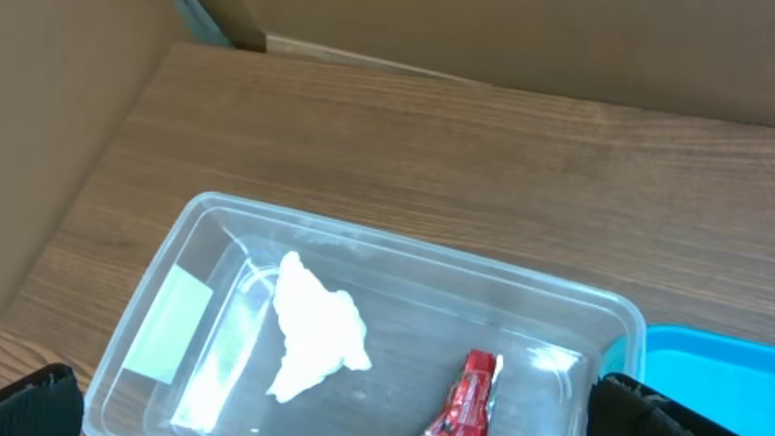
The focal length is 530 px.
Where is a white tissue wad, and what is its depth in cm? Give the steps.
Location: (320, 320)
Edge pixels: (280, 326), (365, 332)
Size in the image = √((365 − 280)² + (332 − 326)²) = 85 px
Actual size ≈ 6.4 cm
Depth = focal length × actual size ÷ size in the image = 530 × 6.4 ÷ 85 = 39.9 cm
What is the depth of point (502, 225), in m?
0.453
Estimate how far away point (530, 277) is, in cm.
32.4
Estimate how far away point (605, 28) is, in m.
0.427
